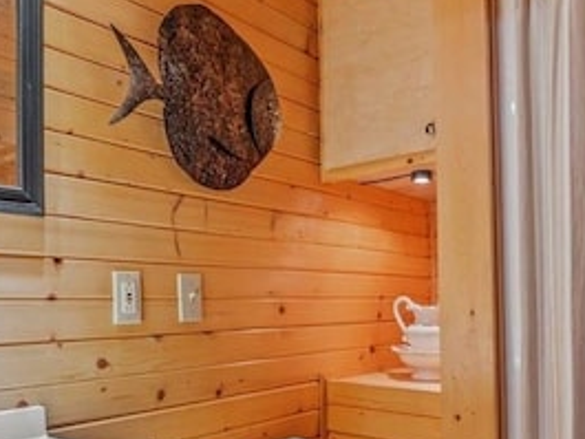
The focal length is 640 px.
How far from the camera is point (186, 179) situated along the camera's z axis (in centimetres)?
167

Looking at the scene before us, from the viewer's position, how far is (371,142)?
195cm

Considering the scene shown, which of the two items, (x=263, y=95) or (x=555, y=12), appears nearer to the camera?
(x=555, y=12)

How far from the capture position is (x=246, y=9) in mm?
1923

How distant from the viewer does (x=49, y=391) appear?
1332 millimetres

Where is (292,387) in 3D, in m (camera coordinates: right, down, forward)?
(0.00, 0.50, 1.86)

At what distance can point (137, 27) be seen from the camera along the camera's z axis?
163 cm

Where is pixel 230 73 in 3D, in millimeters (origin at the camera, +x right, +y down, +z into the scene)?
(-164, -388, 1828)

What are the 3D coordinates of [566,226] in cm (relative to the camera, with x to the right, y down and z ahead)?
(60, 2, 138)

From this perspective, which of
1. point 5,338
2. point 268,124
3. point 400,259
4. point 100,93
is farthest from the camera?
point 400,259

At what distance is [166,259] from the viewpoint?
1599mm

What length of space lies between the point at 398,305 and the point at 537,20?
97 centimetres

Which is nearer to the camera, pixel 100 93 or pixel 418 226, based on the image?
pixel 100 93

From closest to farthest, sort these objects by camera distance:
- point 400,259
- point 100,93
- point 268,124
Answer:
point 100,93 → point 268,124 → point 400,259

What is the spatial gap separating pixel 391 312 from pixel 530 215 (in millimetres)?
916

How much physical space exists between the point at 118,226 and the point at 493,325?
901 millimetres

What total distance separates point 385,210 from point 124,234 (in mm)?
1097

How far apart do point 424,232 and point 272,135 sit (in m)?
0.90

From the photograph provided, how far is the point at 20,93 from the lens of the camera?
4.49 feet

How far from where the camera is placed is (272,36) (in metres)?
1.99

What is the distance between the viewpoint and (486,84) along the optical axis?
1537mm

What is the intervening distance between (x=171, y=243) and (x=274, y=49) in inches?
28.5
